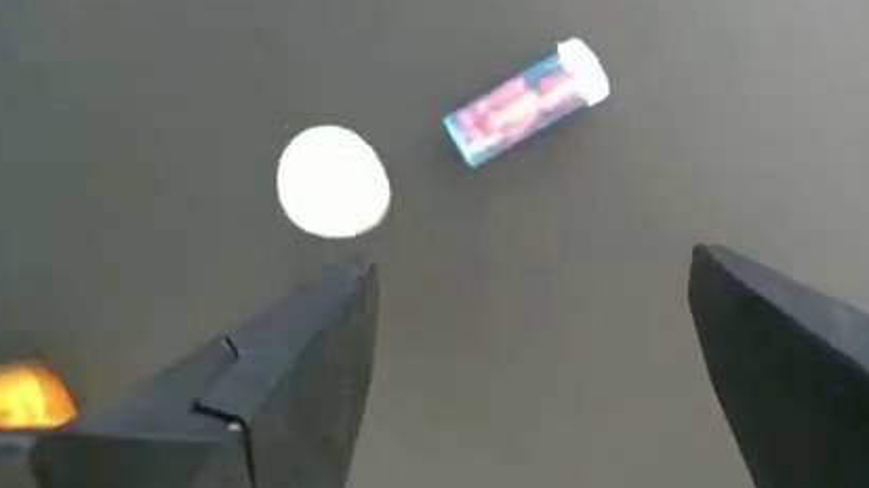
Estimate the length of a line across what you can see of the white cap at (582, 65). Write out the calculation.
Actual span ≈ 2.6 cm
Edge pixels: (568, 41), (602, 98)
Apparent span = sqrt((602 - 568)^2 + (98 - 41)^2) = 66 px
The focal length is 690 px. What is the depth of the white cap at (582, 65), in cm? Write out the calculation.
Distance from the camera = focal length * actual span / apparent span = 690 * 2.6 / 66 = 27.2 cm
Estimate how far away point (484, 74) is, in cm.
28.6
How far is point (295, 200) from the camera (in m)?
0.272
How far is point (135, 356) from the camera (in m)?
0.264
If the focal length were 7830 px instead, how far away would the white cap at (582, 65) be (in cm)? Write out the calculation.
Distance from the camera = focal length * actual span / apparent span = 7830 * 2.6 / 66 = 308.5 cm
